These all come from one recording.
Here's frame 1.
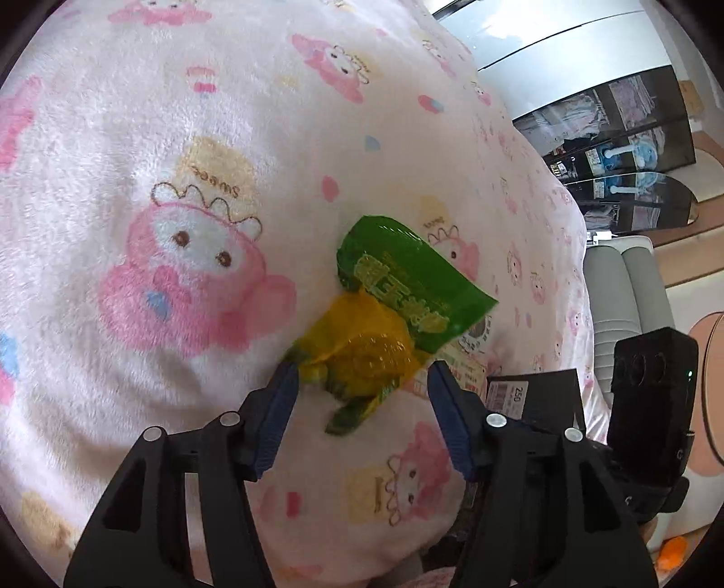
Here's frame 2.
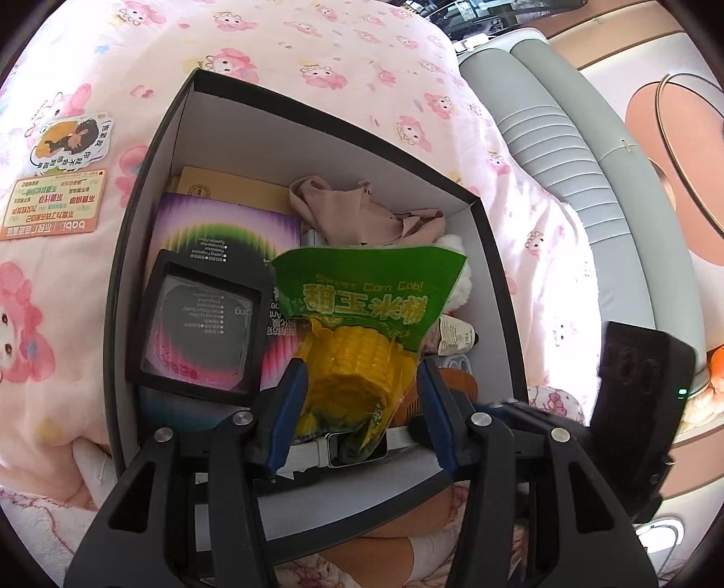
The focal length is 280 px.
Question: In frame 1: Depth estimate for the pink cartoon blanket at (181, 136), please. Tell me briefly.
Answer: 0.095 m, roughly.

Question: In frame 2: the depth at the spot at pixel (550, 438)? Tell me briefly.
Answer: Its depth is about 0.060 m.

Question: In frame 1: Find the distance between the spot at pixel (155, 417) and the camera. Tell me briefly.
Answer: That's 0.077 m.

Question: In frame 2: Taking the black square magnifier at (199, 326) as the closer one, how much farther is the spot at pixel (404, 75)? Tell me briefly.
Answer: By about 0.335 m.

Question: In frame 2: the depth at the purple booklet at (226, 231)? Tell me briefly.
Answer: Close to 0.157 m.

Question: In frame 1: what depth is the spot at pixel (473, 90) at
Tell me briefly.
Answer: The depth is 0.486 m.

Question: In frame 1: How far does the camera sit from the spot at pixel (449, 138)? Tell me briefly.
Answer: Around 0.251 m.

